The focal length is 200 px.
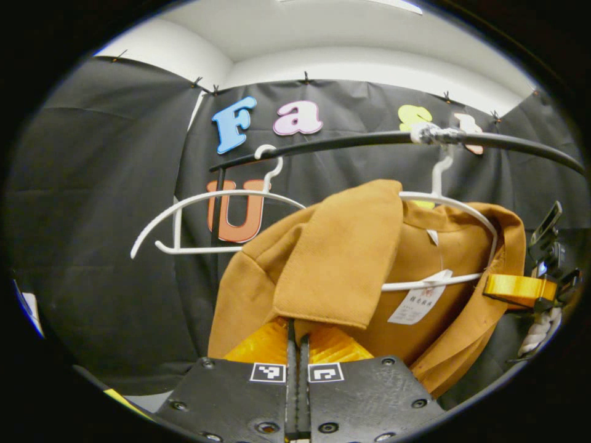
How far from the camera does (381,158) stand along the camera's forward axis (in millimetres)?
673

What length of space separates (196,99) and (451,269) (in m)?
1.232

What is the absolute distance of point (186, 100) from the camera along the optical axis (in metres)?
0.720

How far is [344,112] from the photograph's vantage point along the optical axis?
716mm

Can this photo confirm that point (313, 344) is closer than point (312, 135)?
Yes

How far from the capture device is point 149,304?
636 mm

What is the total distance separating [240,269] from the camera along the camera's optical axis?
0.137m

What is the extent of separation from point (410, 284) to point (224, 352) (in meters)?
0.181

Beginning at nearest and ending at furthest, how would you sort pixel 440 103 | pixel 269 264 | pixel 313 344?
pixel 313 344 → pixel 269 264 → pixel 440 103

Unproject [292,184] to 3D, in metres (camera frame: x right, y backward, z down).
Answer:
(-0.014, -0.755, -0.162)

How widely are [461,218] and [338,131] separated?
68.9cm

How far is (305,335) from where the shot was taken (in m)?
0.097

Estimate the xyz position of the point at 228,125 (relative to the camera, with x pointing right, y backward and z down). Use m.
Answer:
(-0.326, -0.810, -0.521)

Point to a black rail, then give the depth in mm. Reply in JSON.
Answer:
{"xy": [337, 142], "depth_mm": 216}

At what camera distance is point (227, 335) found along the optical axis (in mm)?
127

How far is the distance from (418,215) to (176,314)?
1.062m

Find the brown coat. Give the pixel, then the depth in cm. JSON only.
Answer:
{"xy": [349, 258], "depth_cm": 11.2}

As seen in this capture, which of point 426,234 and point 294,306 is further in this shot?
point 426,234

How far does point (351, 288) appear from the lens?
10.1cm
